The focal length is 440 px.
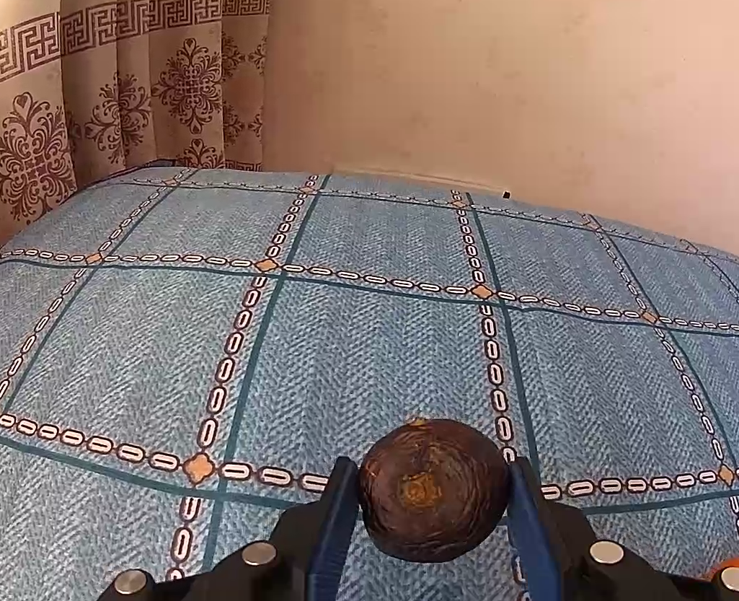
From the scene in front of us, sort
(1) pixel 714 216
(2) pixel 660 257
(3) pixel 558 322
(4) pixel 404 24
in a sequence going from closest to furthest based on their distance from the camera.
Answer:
(3) pixel 558 322, (2) pixel 660 257, (4) pixel 404 24, (1) pixel 714 216

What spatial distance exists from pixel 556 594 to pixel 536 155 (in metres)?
1.032

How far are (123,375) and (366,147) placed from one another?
90.3cm

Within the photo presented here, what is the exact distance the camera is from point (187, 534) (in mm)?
135

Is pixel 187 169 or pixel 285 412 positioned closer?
pixel 285 412

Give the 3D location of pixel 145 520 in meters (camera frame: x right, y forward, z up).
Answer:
(-0.087, 0.137, -0.078)

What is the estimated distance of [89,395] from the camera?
0.174m

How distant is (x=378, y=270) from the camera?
0.880ft

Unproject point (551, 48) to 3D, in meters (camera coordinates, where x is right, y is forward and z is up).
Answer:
(0.366, 0.792, 0.561)

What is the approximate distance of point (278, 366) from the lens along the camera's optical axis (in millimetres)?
198

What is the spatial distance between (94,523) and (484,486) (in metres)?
0.145

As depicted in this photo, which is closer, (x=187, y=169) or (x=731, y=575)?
(x=731, y=575)

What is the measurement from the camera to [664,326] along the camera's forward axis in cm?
25.9

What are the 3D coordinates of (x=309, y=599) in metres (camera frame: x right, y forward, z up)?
(-0.012, 0.066, -0.053)

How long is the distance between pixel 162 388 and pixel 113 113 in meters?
0.399

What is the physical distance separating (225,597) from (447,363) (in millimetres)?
166

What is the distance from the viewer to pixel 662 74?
763 mm

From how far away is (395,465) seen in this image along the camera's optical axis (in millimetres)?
108

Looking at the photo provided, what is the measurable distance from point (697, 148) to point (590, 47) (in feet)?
1.253

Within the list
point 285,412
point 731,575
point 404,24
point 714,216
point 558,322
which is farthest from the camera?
point 714,216

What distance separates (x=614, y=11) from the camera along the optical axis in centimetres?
70.7

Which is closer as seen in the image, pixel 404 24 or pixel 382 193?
pixel 382 193

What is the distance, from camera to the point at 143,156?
508 mm
